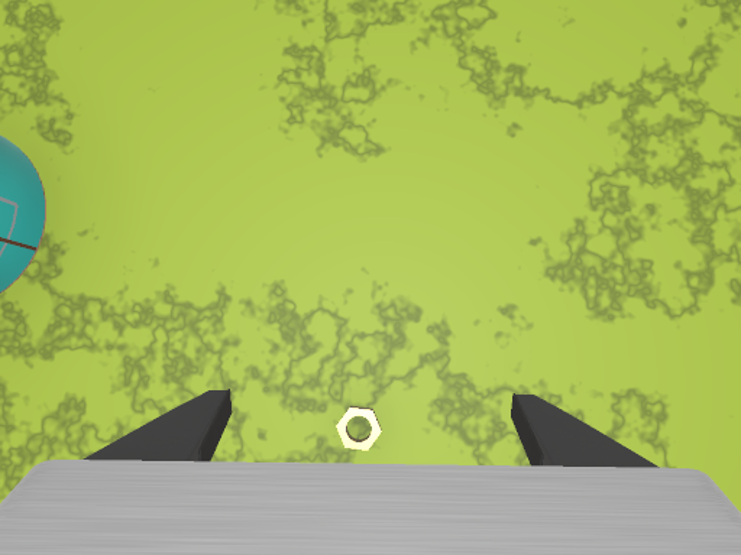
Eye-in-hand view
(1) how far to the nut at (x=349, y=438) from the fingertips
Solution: 4 cm
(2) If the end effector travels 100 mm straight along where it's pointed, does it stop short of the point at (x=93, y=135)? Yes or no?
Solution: No
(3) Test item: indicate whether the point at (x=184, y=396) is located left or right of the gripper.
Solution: Left
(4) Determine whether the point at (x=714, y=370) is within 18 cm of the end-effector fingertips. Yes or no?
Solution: Yes
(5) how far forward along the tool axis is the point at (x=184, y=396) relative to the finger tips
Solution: 3 cm
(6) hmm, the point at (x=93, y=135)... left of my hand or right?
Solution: Left
